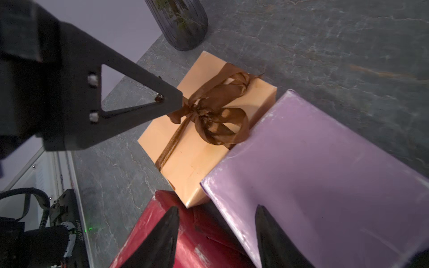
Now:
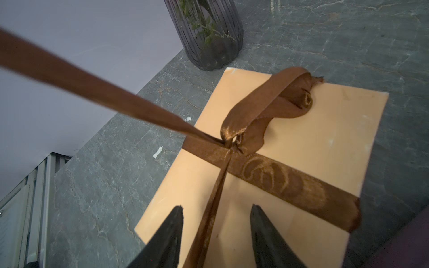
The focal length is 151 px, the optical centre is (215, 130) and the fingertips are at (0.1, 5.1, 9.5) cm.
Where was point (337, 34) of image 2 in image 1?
[269, 22]
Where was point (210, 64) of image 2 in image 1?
[184, 46]
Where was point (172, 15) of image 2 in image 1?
[151, 8]
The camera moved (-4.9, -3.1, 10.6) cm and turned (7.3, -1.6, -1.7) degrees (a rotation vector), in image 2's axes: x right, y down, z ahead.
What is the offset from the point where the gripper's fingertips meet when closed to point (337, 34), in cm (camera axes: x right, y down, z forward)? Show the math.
Match in image 1: (269, 22)
Lens distortion: small
Without the rotation = (269, 22) rotated by (-7.3, 1.6, 1.7) degrees = (272, 49)
Shift in x = 272 - 337 = -65 px
Pixels from centre = 272 - 215 = 57 px
Depth = (focal length * move right - pixels from centre * move ahead) / shift = (151 * (-4.9) - 57 * 10.6) / (-65) = (-739.9 - 604.2) / (-65) = -1344.1 / (-65) = 20.7 cm
Right of the camera ~ 16.9 cm
Down from the camera ~ -12.4 cm
From the fingertips = (right, down, depth) - fingertips = (16.9, -12.4, 20.7) - (0.1, 5.1, 9.5) = (16.8, -17.5, 11.2) cm
Is that point where the fingertips would close? no
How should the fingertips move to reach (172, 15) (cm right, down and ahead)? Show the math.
Match in image 1: (151, 8)
Lens distortion: small, but non-square pixels can throw off triangulation
Depth ~ 21.0 cm
Right of the camera ~ -6.1 cm
Down from the camera ~ -15.0 cm
From the fingertips = (right, down, depth) - fingertips = (-6.1, -15.0, 21.0) - (0.1, 5.1, 9.5) = (-6.2, -20.1, 11.5) cm
Is that point where the fingertips would close? no
